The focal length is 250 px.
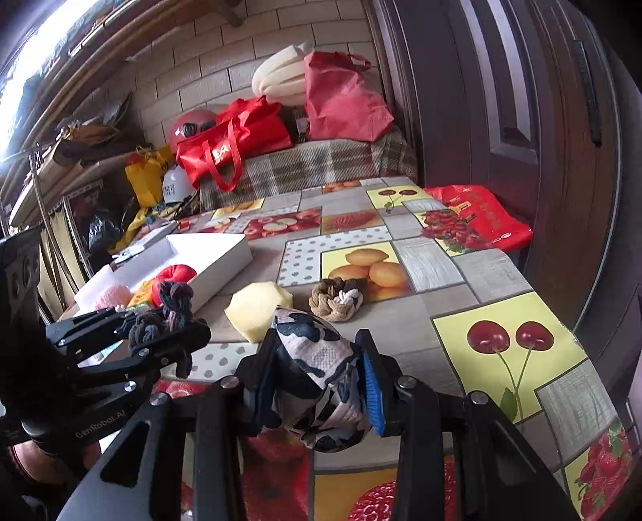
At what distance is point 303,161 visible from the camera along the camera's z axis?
72.5 cm

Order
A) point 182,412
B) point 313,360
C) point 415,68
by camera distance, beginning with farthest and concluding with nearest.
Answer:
point 415,68 → point 313,360 → point 182,412

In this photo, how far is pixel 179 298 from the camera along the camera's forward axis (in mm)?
141

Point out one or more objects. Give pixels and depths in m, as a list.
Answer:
- yellow sponge [257,309]: 0.229 m
- plaid cover [313,168]: 0.733 m
- red bag [478,221]: 0.543 m
- fruit-print cloth [502,333]: 0.165 m

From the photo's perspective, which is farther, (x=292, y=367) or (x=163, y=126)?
(x=163, y=126)

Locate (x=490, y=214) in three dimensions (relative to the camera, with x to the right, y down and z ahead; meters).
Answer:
(0.463, -0.154, 0.534)

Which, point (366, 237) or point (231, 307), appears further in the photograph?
point (366, 237)

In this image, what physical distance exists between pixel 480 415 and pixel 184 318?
0.162 meters

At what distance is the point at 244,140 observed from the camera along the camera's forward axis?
67.2cm

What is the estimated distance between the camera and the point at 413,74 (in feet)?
1.725

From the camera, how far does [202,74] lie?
80.0 centimetres

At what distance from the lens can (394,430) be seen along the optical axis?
0.199ft

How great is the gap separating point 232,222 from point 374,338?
47.5 cm

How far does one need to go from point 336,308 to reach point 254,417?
163mm

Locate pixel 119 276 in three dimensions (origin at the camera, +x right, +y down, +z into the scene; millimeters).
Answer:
(-389, 10, 369)

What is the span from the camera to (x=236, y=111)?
0.686m

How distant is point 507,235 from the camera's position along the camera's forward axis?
1.501ft

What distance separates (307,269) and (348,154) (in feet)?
1.675
